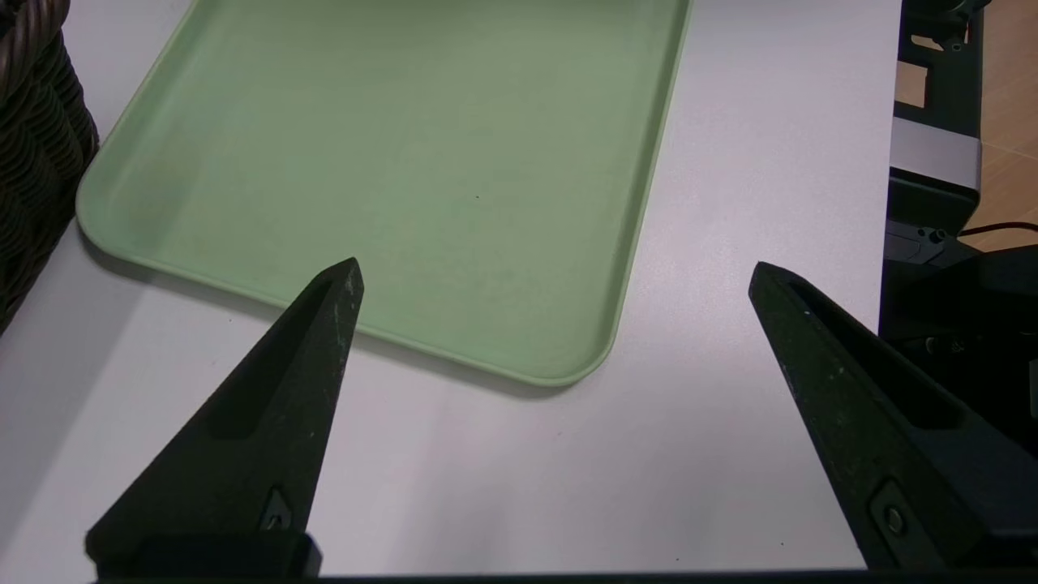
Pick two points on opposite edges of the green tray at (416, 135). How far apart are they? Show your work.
True span ≈ 27.4 cm
Edge pixels: (142, 85), (645, 200)
Span in pixels = sqrt((645 - 142)^2 + (200 - 85)^2) = 516 px
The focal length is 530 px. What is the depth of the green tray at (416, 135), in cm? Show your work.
Depth = focal length * true span / span in pixels = 530 * 27.4 / 516 = 28.1 cm
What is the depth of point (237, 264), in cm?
25.7
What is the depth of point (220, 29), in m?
0.295
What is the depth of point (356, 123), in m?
0.285
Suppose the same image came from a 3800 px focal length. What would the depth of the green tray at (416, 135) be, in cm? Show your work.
Depth = focal length * true span / span in pixels = 3800 * 27.4 / 516 = 201.8 cm
